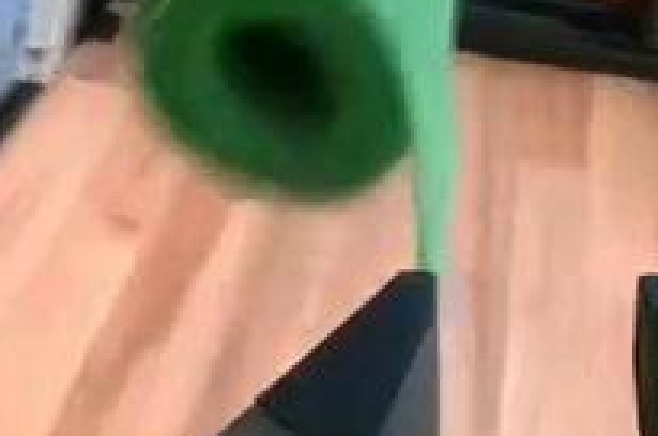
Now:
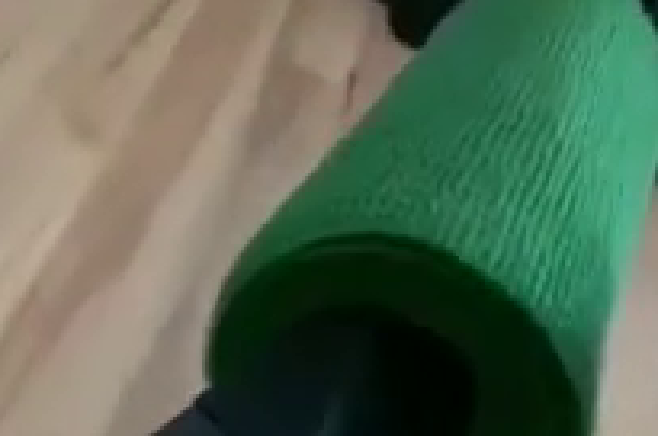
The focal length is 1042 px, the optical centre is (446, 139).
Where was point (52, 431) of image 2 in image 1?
out of view
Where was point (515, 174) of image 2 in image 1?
moved
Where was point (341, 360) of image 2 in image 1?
on the gripper
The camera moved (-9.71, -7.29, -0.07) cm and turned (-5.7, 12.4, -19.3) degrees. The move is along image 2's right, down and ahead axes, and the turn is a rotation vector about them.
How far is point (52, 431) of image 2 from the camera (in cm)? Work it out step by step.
Same point in image 1: out of view, so can't triangulate
Depth ≈ 35.9 cm
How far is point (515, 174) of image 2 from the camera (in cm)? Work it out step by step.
Same point in image 1: it moved, so can't triangulate
Depth ≈ 10.1 cm
